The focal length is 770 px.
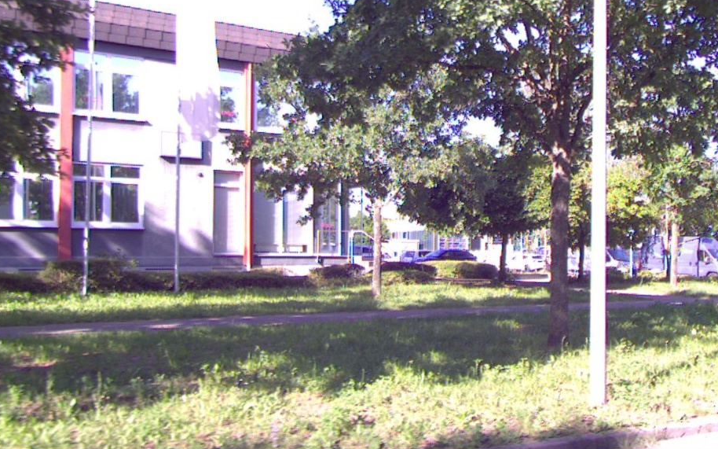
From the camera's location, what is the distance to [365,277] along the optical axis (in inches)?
964

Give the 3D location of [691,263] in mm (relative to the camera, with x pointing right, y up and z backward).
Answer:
(19131, -2162, -43692)

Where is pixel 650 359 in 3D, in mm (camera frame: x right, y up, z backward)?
(3532, -1575, -9187)

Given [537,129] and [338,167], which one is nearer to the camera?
[537,129]

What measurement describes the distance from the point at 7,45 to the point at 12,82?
30cm

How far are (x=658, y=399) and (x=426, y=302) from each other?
11084mm

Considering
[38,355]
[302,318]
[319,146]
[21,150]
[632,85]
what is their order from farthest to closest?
[319,146] > [302,318] > [632,85] > [38,355] > [21,150]

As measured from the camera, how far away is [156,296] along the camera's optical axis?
18.1 metres

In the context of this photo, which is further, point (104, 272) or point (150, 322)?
point (104, 272)

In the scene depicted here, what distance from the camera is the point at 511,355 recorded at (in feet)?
31.9

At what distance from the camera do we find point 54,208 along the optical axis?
24.2 m

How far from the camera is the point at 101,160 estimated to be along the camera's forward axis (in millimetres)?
24898

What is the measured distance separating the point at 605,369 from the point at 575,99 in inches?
229

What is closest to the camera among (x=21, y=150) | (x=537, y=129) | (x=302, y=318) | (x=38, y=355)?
(x=21, y=150)

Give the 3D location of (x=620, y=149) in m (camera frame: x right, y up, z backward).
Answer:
(4.16, 1.13, -12.15)

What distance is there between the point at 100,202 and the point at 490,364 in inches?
726

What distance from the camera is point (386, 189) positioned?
21497 mm

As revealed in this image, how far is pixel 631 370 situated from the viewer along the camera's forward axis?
8.65m

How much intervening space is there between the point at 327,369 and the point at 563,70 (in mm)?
5430

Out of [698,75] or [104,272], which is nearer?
[698,75]

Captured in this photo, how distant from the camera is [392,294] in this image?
20.3 meters

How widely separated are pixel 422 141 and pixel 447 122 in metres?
1.84

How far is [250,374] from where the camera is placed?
858 cm
